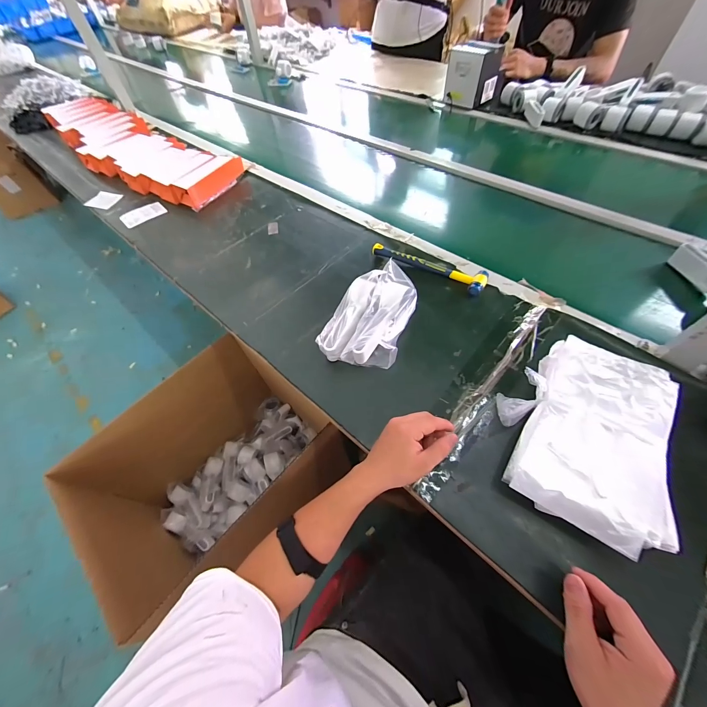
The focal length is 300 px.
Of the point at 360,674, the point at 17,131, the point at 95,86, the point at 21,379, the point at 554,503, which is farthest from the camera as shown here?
the point at 95,86

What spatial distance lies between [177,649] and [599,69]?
1.810m

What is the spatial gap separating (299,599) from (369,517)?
2.373 ft

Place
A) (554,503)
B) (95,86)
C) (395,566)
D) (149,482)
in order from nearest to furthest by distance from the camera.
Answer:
(554,503) → (395,566) → (149,482) → (95,86)

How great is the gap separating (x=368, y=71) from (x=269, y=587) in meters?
1.953

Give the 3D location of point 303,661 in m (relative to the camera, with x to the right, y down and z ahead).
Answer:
(-0.058, 0.361, 0.353)

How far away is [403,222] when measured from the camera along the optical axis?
2017 millimetres

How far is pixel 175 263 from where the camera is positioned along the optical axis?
69.7 centimetres

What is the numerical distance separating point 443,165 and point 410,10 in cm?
99.6

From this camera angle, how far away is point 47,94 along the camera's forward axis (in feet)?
4.531

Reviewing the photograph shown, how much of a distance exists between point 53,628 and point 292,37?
2555 millimetres

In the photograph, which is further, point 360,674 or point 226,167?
point 226,167

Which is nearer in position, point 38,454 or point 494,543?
point 494,543

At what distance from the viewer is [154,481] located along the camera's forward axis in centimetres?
83.7

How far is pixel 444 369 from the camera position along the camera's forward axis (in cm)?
50.2

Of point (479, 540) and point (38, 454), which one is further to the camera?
point (38, 454)

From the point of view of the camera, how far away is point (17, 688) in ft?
2.921

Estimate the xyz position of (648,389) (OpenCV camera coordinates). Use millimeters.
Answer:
(388, 48, 397)

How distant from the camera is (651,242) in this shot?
0.621 metres

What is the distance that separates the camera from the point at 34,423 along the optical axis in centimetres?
132.2

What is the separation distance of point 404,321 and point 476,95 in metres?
0.997

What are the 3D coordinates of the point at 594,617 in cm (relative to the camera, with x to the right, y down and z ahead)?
(23.4, 25.7, 29.3)

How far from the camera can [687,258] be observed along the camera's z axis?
57.4 cm
